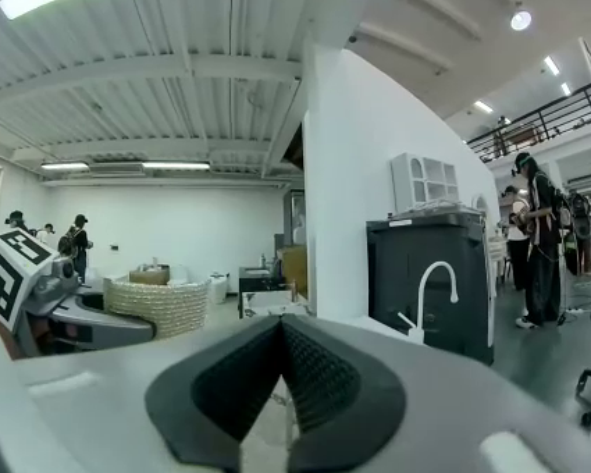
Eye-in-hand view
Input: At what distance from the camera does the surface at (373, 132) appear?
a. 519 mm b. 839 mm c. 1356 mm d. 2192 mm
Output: d.
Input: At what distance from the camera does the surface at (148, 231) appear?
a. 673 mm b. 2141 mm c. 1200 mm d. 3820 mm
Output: d.
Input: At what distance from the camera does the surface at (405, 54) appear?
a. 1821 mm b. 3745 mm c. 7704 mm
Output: b.
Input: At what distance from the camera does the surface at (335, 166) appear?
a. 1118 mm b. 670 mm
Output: a.
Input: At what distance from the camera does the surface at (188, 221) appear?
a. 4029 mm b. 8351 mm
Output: a.
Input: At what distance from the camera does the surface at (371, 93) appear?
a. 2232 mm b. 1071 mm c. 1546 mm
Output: a.
